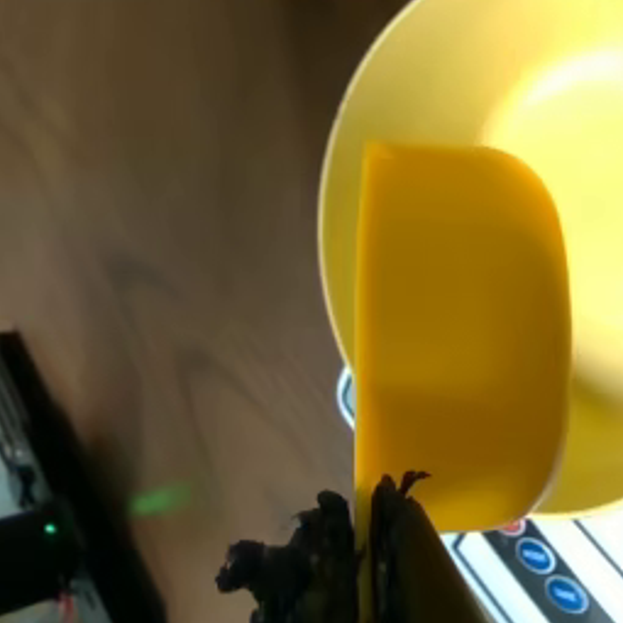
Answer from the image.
Prompt: which of the yellow scoop at (462, 277) and the bowl at (546, 64) does the camera see from farther away
Response: The bowl.

Prompt: How wide is the yellow scoop at (462, 277) where the fingers would close on it (cm)?
Response: 3.2 cm.

Prompt: The yellow scoop at (462, 277) to the bowl at (546, 64), how far (cm)?
Response: 9.8 cm.

Prompt: Check the length of the yellow scoop at (462, 277). (in cm)
Response: 5.7 cm.

